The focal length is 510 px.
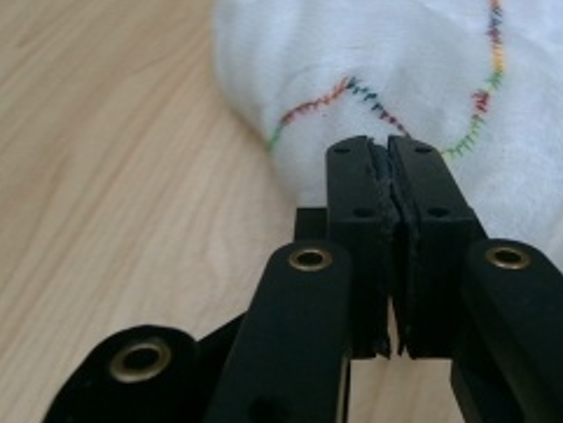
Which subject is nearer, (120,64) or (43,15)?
(120,64)

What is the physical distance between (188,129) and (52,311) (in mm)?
76

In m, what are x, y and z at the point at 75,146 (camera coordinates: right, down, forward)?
(-0.077, -0.025, 0.202)

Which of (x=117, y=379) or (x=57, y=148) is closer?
(x=117, y=379)

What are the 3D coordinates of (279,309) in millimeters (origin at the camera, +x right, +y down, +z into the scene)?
(0, 13, 67)

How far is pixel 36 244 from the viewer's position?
0.184 meters

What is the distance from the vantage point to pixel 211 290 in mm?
161

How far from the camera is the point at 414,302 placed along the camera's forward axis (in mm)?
82

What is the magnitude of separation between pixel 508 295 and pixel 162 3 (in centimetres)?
21.5

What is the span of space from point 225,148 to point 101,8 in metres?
0.108

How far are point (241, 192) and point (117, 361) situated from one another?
11.6cm

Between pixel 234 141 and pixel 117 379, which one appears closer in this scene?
pixel 117 379

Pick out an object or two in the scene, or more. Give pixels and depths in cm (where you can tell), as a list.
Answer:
- cloth (550, 54)
- table (24, 148): 20.7 cm
- multicoloured stitching (496, 57)

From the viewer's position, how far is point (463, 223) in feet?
0.256

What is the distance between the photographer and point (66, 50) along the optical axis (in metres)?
0.230

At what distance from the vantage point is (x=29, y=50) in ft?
0.770

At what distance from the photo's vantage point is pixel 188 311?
6.29 inches

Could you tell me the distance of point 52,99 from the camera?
21.6cm
